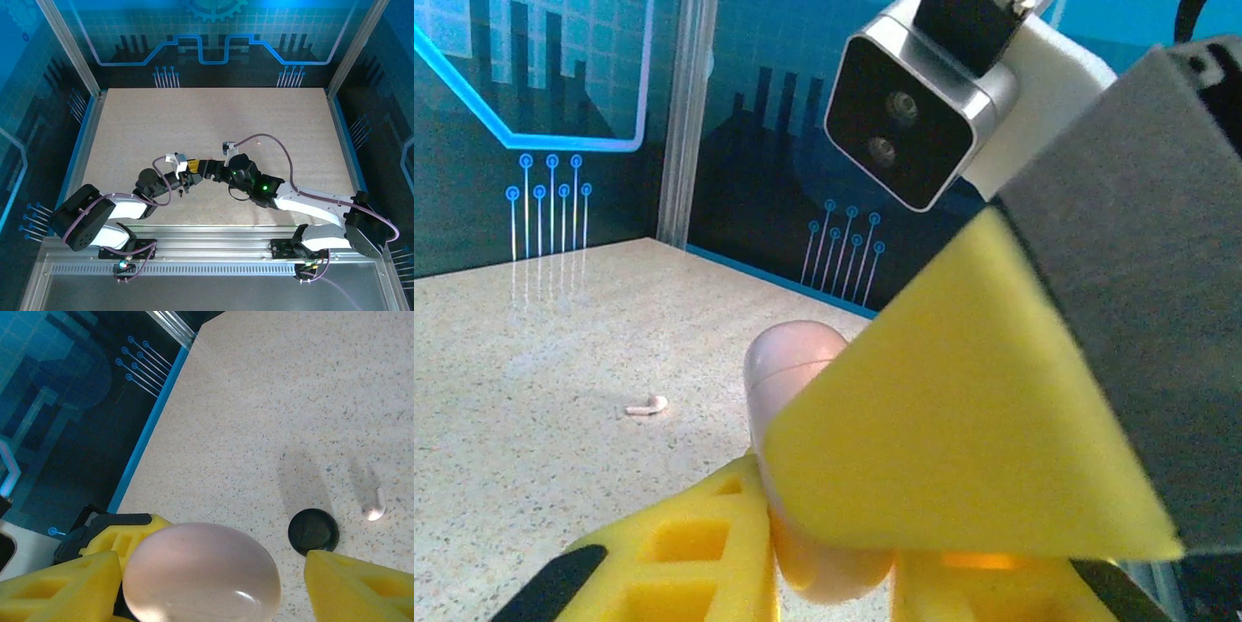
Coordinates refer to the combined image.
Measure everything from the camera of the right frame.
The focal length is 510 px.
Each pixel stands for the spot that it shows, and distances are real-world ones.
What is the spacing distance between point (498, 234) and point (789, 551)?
0.682m

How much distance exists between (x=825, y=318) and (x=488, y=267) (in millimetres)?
420

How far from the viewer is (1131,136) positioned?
44 millimetres

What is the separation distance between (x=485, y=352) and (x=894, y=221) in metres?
0.523

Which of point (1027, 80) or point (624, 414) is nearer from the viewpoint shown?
point (1027, 80)

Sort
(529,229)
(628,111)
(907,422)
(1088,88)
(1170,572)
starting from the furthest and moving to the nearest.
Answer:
(628,111) > (529,229) > (1170,572) > (1088,88) > (907,422)

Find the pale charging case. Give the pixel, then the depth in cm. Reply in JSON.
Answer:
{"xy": [791, 369], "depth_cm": 7.9}

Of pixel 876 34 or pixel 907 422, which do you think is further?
pixel 876 34

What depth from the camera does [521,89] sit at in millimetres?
576

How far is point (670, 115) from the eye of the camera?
798 mm

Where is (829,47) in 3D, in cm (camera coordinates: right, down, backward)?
(0.1, -37.1, -70.8)

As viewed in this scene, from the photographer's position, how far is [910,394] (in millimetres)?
52

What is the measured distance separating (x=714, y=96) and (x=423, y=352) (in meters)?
0.554

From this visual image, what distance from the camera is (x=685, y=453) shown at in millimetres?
379

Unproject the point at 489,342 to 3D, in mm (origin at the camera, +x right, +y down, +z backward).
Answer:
(-310, 30, -458)

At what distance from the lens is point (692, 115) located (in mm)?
801

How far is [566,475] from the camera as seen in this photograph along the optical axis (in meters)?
0.335

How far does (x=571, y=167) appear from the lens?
0.669 meters

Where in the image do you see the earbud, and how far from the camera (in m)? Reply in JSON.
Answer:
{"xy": [651, 407], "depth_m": 0.412}
